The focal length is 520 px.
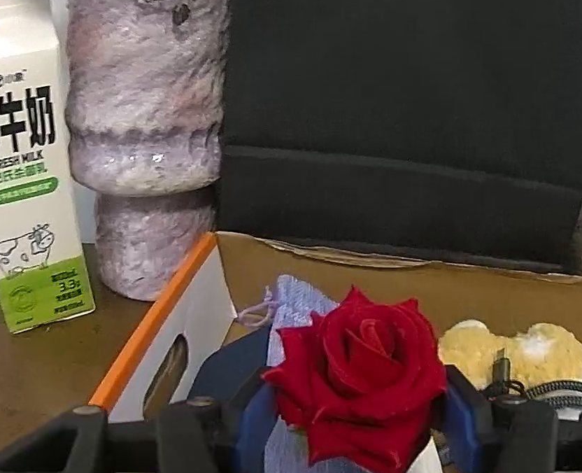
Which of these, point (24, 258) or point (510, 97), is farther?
point (24, 258)

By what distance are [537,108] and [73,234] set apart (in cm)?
32.8

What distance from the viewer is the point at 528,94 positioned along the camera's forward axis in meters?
0.303

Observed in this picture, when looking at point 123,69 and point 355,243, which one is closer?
point 123,69

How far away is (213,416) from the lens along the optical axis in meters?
0.107

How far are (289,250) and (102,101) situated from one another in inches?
6.28

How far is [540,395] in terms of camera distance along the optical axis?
24.5 centimetres

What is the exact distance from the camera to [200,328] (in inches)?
12.53

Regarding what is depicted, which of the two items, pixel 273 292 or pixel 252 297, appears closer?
pixel 273 292

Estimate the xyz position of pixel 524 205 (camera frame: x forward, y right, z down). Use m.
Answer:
(0.334, 0.160, -0.022)

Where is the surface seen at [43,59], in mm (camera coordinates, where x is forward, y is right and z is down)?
(291, -159, -111)

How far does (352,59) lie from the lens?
0.315 metres

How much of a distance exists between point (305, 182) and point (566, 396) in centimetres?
21.2

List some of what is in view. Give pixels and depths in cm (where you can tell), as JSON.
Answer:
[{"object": "milk carton", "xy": [20, 162], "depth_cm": 30.8}, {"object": "black paper bag", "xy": [426, 64], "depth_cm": 31.0}, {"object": "open cardboard box", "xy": [153, 327], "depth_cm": 25.8}, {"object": "yellow plush toy", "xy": [531, 351], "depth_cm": 26.7}, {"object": "lavender knitted pouch", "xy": [303, 306]}]

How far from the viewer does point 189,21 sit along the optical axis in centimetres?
30.7

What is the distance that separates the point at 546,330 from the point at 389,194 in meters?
0.138

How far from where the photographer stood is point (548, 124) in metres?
0.307

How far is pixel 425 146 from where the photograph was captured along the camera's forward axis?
332 millimetres
